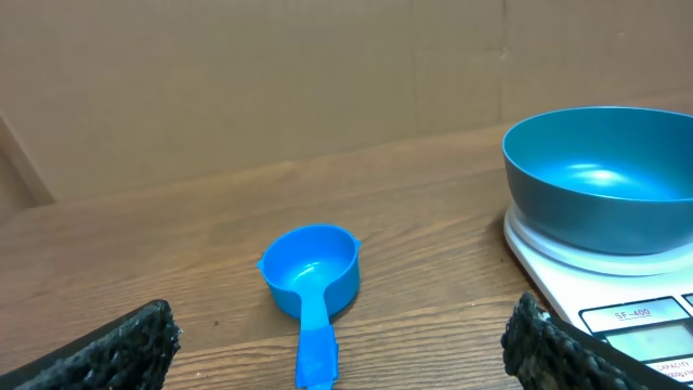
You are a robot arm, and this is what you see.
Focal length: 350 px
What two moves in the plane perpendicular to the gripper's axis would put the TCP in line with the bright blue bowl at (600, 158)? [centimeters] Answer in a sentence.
The alignment correction needed for the bright blue bowl at (600, 158) in gripper coordinates is 25.3 centimeters right and 4.8 centimeters down.
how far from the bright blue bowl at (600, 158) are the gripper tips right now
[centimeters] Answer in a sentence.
The distance from the fingertips to the bright blue bowl at (600, 158) is 36.7 centimeters.
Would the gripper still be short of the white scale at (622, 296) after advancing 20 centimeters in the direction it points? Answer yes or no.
No.
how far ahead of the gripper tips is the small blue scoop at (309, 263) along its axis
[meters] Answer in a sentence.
The small blue scoop at (309, 263) lies ahead of the gripper tips, along the gripper axis, by 0.222 meters.
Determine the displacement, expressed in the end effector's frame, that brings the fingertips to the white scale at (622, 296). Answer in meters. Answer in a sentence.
Measured from the fingertips in the end effector's frame, the white scale at (622, 296) lies 0.200 meters right, 0.105 meters down and 0.126 meters forward.
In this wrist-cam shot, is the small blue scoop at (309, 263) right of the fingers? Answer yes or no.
No.
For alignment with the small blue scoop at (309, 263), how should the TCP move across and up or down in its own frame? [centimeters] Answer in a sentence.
To center the small blue scoop at (309, 263) on the tool axis, the gripper moves 3.9 centimeters left and 14.8 centimeters down.
